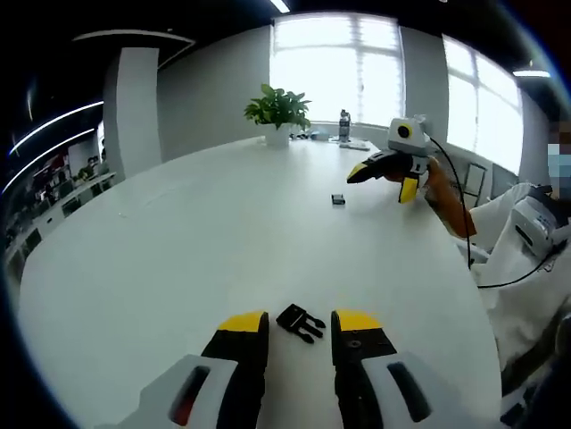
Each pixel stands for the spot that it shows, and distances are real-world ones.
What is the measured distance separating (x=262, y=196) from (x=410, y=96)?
2.467m

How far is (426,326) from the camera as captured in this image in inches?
4.10

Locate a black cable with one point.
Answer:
(467, 234)

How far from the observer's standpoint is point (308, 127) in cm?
103.5

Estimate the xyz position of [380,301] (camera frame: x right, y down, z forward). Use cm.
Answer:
(7.0, 6.1, 13.3)

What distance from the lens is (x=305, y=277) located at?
16.0 cm

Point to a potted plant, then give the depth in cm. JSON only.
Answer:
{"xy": [278, 112], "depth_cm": 87.9}

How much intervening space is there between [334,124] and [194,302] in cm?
241.9

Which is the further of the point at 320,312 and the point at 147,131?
the point at 147,131

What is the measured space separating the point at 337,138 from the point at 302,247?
1553 millimetres

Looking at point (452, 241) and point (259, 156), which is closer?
point (452, 241)

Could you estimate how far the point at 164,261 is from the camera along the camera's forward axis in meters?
0.172

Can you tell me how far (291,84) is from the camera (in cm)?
198.6

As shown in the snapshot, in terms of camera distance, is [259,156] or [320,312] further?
[259,156]

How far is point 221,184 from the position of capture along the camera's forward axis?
390 mm

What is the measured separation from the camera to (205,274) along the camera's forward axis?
0.526 ft

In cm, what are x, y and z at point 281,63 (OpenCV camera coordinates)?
(-17.1, -217.7, 183.7)

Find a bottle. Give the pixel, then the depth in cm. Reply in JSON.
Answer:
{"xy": [343, 127], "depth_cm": 118.5}

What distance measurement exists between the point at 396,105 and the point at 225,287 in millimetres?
2616

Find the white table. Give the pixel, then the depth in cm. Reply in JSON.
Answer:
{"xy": [177, 250], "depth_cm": 18.9}

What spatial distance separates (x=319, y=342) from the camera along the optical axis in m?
0.107
